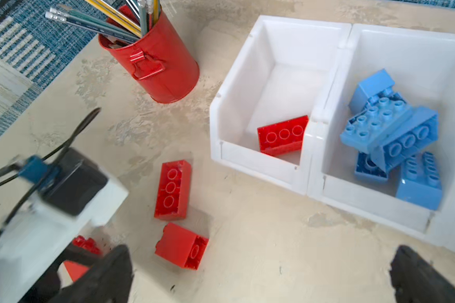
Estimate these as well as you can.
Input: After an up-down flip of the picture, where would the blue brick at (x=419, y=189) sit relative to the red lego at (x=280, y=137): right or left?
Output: right
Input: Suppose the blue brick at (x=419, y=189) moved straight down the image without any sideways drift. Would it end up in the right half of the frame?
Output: yes
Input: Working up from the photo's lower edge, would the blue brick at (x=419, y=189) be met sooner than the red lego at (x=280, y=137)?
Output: yes
